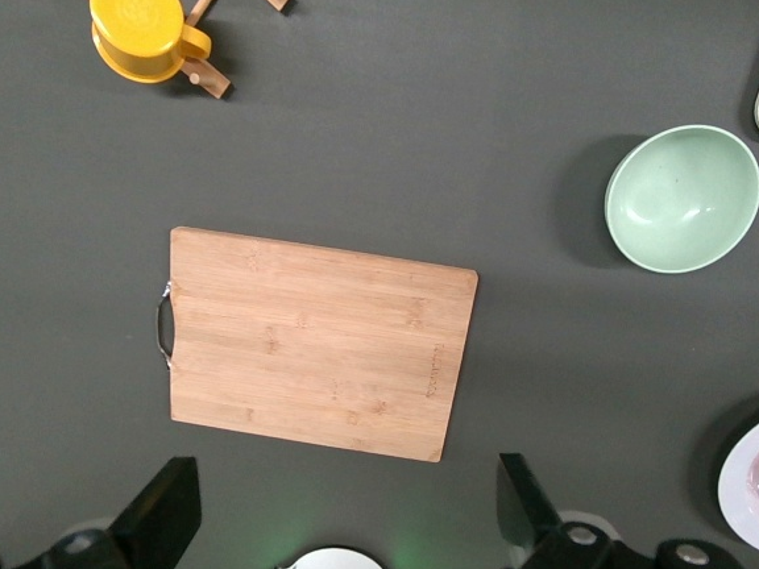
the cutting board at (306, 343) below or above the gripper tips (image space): above
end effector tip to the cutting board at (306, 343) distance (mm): 414
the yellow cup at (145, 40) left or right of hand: left
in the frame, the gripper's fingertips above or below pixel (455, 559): above
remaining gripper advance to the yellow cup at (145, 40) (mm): 259
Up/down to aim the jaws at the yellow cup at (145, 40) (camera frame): up
